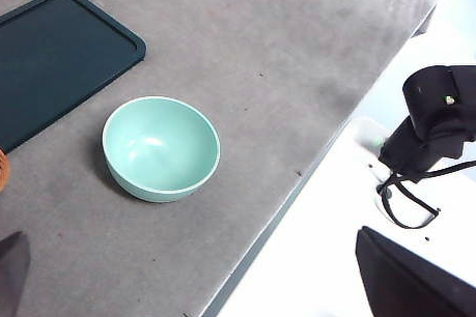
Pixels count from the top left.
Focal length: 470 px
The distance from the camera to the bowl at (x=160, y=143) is 523 mm.
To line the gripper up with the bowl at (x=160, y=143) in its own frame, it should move 40 mm to the left and 127 mm down.
